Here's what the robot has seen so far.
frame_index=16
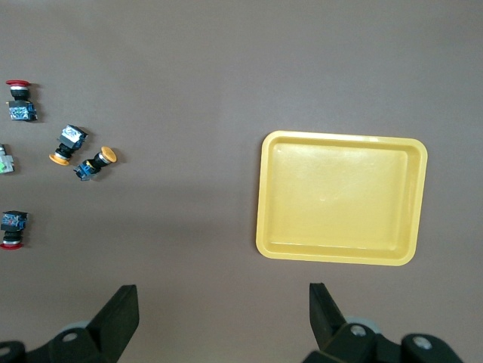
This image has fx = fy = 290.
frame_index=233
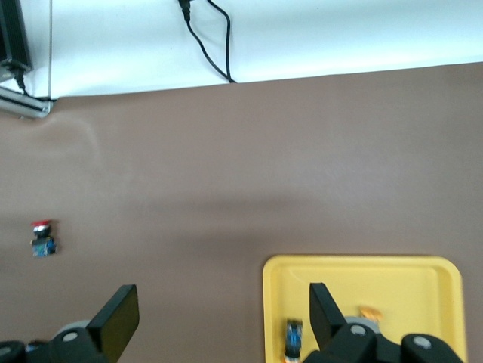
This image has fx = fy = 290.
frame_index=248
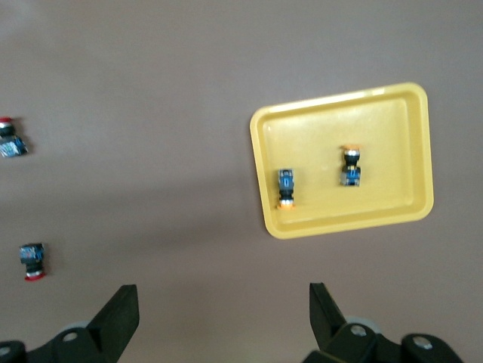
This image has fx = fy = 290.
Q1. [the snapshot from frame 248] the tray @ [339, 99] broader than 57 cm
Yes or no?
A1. No

